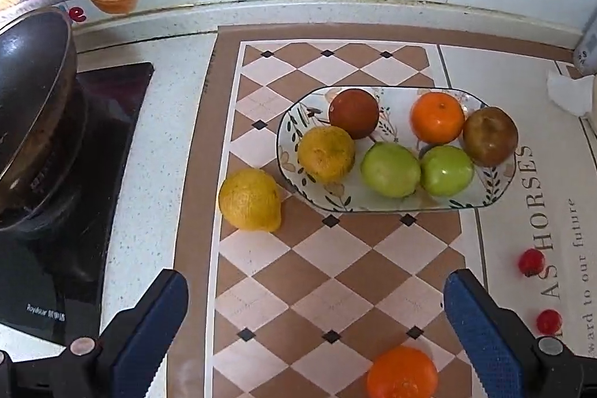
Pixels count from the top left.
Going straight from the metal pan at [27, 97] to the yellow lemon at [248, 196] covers 374 millimetres.
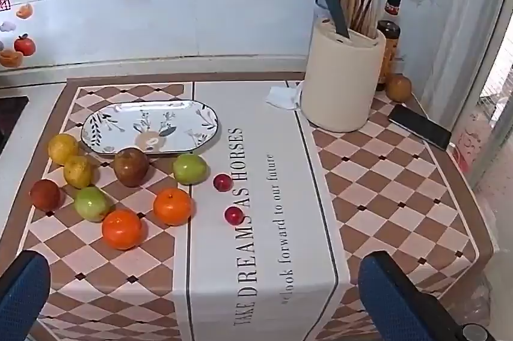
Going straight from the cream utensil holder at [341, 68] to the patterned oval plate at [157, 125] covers 390 millimetres.
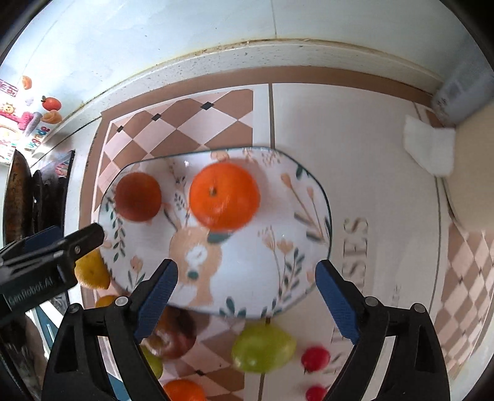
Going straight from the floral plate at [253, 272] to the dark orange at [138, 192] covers 138 millimetres.
